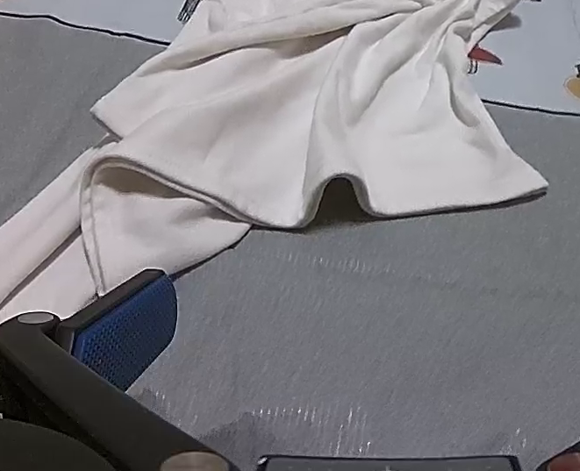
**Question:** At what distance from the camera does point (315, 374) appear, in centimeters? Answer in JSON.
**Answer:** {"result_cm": 38.0}

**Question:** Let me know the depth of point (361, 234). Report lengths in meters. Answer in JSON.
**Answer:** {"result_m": 0.448}

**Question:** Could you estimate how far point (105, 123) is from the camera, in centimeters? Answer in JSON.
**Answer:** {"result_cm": 44.9}

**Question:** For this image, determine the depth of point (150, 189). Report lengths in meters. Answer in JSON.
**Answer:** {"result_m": 0.422}

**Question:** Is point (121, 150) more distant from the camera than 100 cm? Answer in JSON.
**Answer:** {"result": false}

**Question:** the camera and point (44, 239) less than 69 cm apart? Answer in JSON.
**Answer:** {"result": true}

